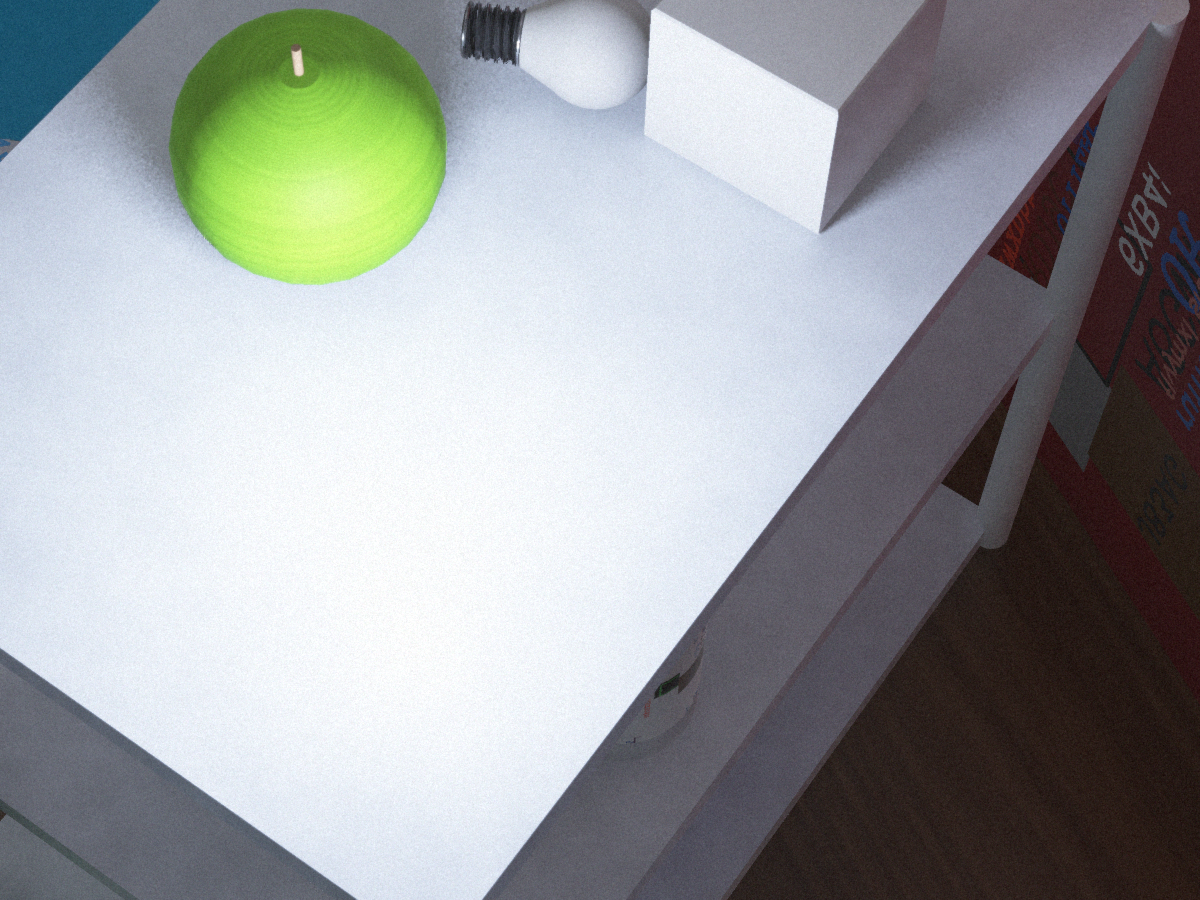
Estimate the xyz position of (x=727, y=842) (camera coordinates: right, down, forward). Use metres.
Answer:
(0.048, 0.148, 1.019)

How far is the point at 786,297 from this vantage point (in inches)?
29.25

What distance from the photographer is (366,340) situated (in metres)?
0.73

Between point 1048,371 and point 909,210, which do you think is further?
point 1048,371

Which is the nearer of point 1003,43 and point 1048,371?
point 1003,43

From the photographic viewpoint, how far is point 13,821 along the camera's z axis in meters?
1.02

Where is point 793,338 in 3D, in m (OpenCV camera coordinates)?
(0.053, -0.030, 0.737)

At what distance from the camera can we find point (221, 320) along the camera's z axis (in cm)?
73.6

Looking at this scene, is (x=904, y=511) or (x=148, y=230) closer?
(x=148, y=230)

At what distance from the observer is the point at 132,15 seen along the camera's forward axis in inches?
78.91

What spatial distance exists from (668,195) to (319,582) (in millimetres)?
152

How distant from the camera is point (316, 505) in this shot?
2.328 feet

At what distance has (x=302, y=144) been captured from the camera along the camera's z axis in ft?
2.25

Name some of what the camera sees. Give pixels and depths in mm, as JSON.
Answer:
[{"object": "bulb", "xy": [567, 46], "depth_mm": 745}]

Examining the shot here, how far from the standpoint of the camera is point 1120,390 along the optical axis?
40.00 inches

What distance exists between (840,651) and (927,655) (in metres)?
0.04

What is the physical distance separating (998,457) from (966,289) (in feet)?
0.38

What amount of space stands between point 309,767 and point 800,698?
403 millimetres
